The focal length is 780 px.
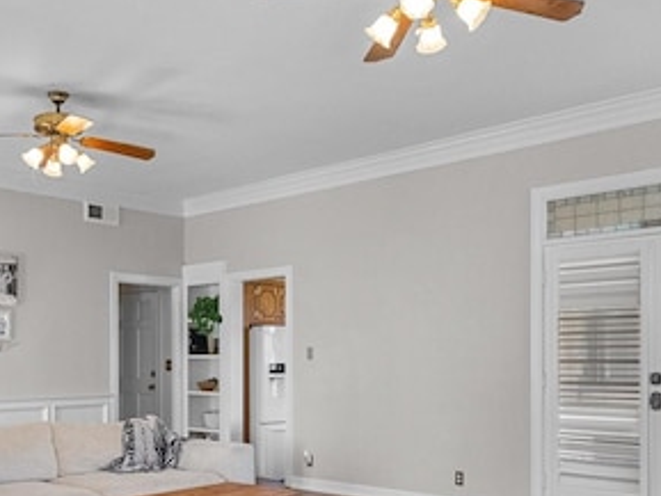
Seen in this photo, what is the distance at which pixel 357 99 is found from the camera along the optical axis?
5.35 metres

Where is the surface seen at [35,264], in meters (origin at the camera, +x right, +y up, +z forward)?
(-2.72, -0.15, 6.91)

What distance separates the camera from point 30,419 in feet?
21.6

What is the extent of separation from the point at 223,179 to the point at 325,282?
4.62 ft

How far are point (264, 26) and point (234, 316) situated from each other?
13.5 ft

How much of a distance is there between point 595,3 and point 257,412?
4.89m

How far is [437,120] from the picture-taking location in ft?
19.2

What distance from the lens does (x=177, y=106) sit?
5.34 metres

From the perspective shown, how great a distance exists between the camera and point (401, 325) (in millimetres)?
6546

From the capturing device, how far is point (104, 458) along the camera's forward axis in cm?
522

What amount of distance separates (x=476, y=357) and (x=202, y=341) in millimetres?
3130

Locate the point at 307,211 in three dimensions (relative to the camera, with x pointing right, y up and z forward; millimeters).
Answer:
(-237, 312, 7301)

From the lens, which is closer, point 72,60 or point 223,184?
point 72,60

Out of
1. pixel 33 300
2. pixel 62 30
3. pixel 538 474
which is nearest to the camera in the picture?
pixel 62 30

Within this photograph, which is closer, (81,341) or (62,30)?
(62,30)

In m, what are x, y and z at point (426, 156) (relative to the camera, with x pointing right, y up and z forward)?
(0.74, 0.70, 6.53)

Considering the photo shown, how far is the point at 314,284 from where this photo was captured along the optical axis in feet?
23.5

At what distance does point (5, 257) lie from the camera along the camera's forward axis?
667 centimetres

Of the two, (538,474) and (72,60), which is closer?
(72,60)

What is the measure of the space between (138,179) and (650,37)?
14.3 feet

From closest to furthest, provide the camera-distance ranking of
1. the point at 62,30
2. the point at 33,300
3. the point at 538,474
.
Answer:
1. the point at 62,30
2. the point at 538,474
3. the point at 33,300

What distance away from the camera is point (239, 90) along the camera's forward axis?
16.7 feet

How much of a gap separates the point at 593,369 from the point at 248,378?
345cm
